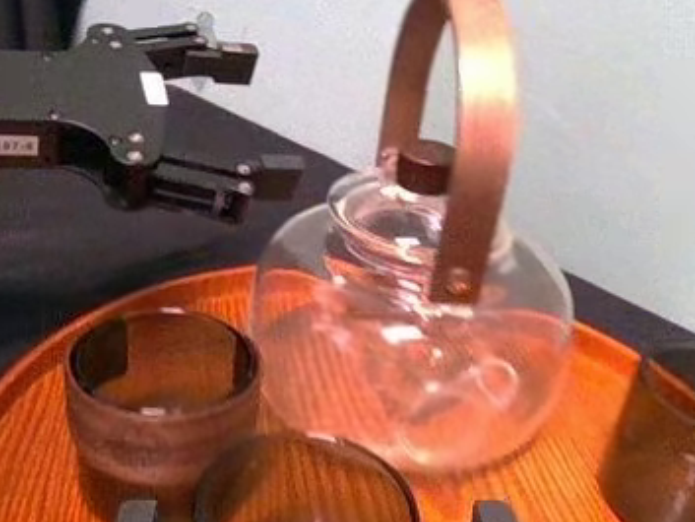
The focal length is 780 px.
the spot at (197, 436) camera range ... 0.26 metres
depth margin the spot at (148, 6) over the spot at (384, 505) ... 0.59 metres
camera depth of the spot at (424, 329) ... 0.29 metres
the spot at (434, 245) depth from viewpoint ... 0.30 metres
